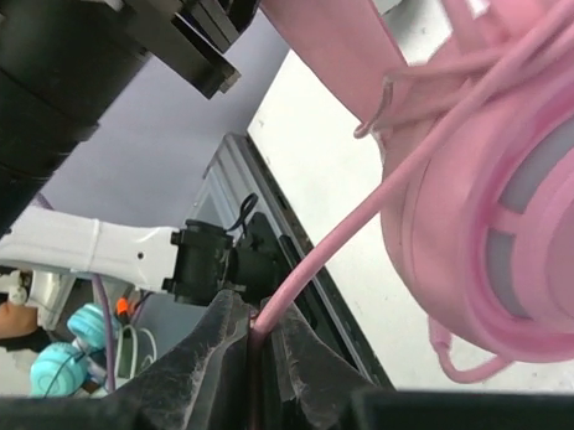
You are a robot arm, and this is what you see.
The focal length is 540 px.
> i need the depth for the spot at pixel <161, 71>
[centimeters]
Approximately 74.1cm.
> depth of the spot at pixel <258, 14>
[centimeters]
Approximately 73.7cm.
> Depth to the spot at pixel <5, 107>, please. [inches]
Approximately 6.1in.
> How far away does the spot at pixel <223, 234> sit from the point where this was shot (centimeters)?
Approximately 57.8cm.
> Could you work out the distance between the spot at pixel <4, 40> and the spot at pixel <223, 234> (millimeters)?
Approximately 434mm.
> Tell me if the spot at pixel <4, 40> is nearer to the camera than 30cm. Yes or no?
Yes.
